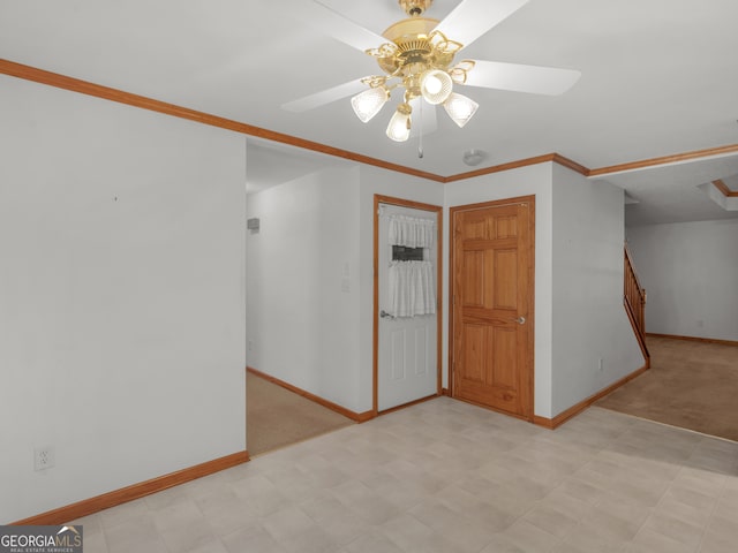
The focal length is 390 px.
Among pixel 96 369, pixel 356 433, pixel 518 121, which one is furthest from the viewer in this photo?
pixel 356 433

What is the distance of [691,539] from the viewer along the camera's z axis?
2.08 meters

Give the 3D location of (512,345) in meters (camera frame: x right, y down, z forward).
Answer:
(1.41, 0.67, 3.83)

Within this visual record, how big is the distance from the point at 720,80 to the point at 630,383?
3.87 metres

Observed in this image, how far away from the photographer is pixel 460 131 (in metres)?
2.98

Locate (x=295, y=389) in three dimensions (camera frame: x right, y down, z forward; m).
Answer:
(-0.84, 1.31, 4.49)

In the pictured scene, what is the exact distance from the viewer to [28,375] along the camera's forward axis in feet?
6.89

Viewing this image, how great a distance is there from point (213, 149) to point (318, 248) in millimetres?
1623

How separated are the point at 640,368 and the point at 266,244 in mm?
5304

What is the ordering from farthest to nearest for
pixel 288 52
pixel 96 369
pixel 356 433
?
pixel 356 433 → pixel 96 369 → pixel 288 52

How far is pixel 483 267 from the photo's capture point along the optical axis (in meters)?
4.07

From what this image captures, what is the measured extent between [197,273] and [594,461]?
10.5 feet

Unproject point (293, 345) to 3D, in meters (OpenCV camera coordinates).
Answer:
(-0.88, 0.80, 4.56)

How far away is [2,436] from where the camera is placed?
2021mm

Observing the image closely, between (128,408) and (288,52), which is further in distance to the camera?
(128,408)

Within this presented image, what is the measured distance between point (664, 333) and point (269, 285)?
8.08 m

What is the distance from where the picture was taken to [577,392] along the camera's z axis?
12.8 feet

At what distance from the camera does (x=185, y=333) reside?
8.67ft

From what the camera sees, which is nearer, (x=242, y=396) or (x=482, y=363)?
(x=242, y=396)

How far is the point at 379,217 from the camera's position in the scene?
384 centimetres

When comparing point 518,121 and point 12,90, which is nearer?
point 12,90

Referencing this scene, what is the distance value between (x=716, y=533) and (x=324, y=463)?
2349 millimetres

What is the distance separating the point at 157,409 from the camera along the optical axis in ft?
8.29
